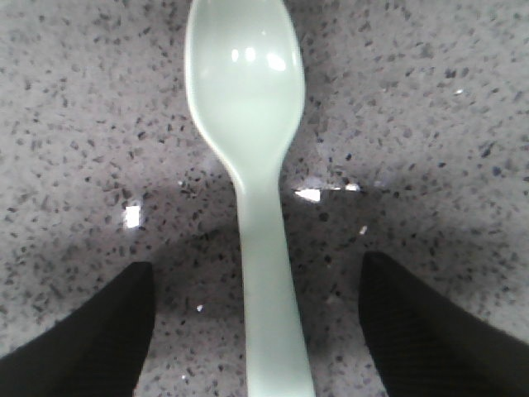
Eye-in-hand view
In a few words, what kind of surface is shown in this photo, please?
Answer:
A speckled grey, stone-like surface
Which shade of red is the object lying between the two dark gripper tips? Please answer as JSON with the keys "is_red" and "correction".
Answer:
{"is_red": false, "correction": "The object is not red; it is a pale, whitish green."}
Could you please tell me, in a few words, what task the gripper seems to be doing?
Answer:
Picking up a spoon
What's the hand-relative offset to the spoon located at column 249, row 150, in millimetres? Leave out the unit. Positive means right and down and forward.
Answer:
-2, -39, 8
